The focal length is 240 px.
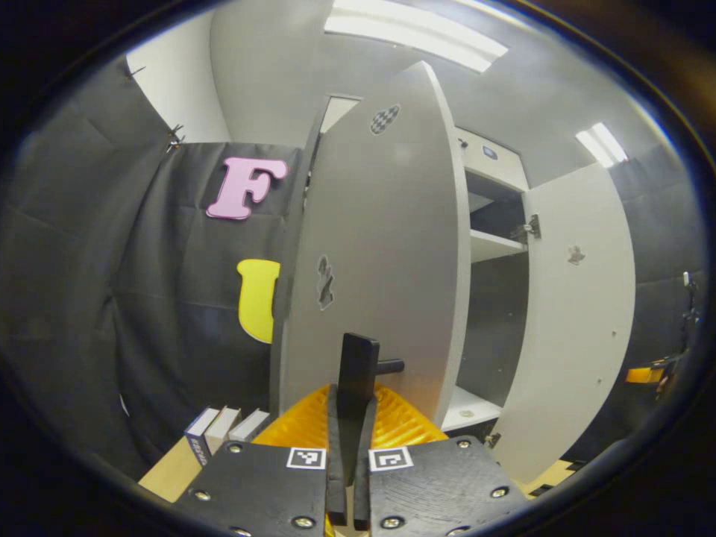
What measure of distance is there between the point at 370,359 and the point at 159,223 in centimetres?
56.0

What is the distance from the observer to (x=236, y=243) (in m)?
0.434

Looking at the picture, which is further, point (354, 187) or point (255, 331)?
point (255, 331)

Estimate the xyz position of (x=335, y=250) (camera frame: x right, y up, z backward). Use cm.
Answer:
(-1.6, 1.4, -16.6)

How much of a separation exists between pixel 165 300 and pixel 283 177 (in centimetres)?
40.3

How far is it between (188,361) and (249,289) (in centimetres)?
24.6

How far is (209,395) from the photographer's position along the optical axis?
383mm

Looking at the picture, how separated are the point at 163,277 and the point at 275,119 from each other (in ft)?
3.057

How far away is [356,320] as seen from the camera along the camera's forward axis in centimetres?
14.2

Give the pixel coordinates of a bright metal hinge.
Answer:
(530, 227)

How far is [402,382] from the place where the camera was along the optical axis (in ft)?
0.358

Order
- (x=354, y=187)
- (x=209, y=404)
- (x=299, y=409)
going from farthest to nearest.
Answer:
(x=209, y=404) > (x=354, y=187) > (x=299, y=409)

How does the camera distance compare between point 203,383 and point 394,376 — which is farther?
point 203,383

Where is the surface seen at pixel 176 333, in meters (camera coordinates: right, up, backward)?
(-0.385, -0.156, -0.382)

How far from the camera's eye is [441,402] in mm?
89

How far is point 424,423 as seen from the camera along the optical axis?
7.7 cm

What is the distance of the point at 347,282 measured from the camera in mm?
153

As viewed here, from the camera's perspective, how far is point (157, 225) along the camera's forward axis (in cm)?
38.8
